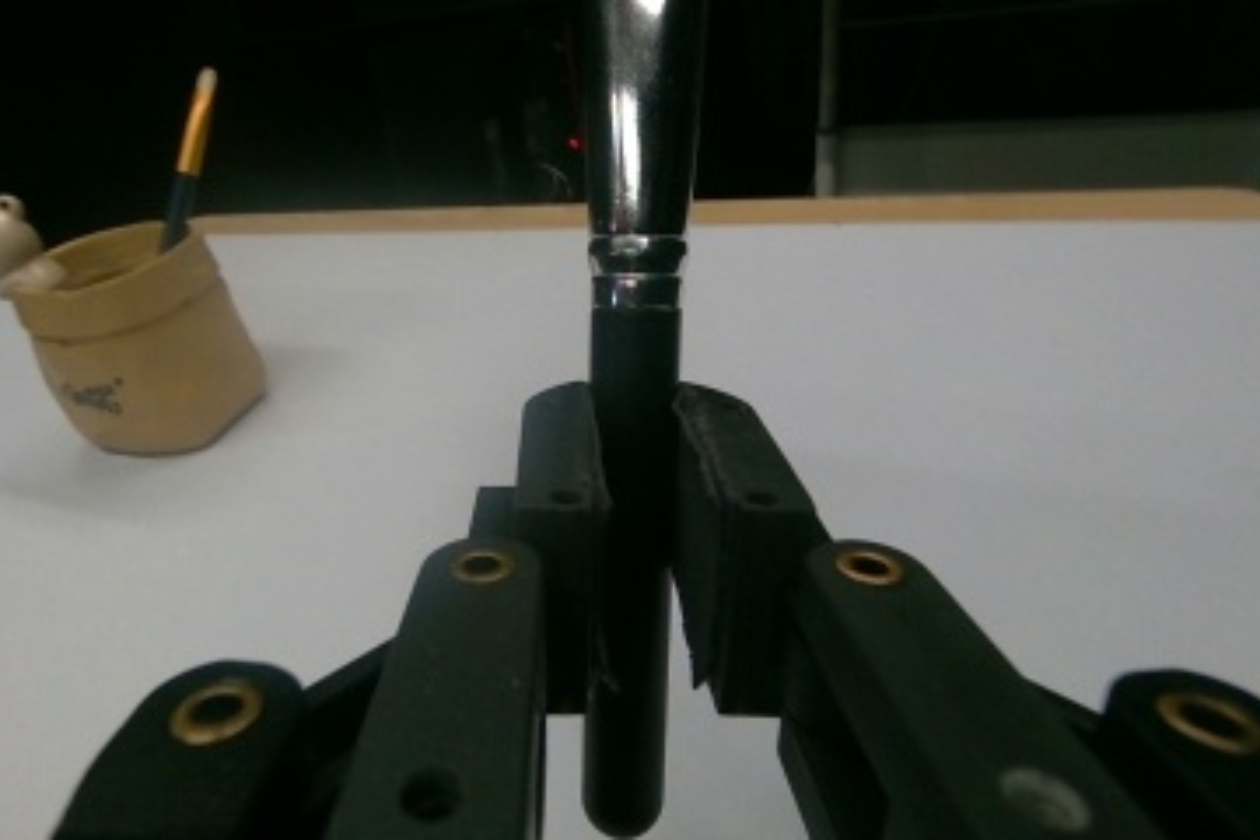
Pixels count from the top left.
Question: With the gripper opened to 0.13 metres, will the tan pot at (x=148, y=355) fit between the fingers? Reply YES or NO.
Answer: YES

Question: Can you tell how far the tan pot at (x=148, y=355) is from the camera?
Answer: 11.3 inches

